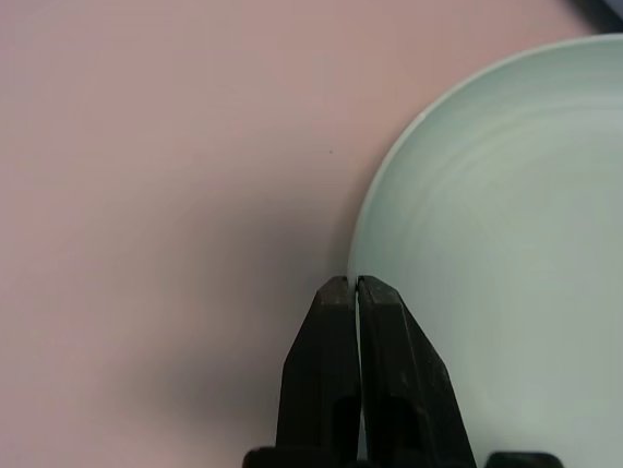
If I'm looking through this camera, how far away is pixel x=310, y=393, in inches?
Approx. 4.0 inches.
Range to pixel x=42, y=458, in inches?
Approx. 5.0 inches.
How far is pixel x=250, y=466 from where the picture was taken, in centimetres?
Approx. 7.6 centimetres.
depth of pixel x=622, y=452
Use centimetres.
Approx. 16.7 centimetres.
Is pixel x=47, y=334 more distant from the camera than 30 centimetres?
No.
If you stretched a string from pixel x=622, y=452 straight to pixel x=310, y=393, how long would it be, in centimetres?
Approx. 14.8 centimetres.
